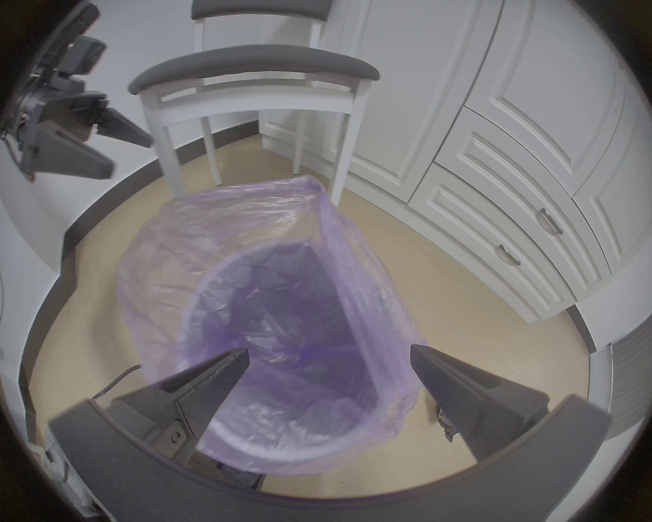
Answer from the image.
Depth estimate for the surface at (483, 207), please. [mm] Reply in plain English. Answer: The scene depth at the surface at (483, 207) is 410 millimeters.
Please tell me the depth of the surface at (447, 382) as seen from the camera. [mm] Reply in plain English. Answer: Along the camera's viewing axis, the surface at (447, 382) is 54 millimeters out.
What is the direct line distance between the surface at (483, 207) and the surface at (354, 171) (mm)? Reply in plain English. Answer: The actual distance between the surface at (483, 207) and the surface at (354, 171) is close to 460 millimeters.
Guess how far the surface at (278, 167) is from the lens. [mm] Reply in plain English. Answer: The surface at (278, 167) lies at roughly 732 millimeters from the camera.
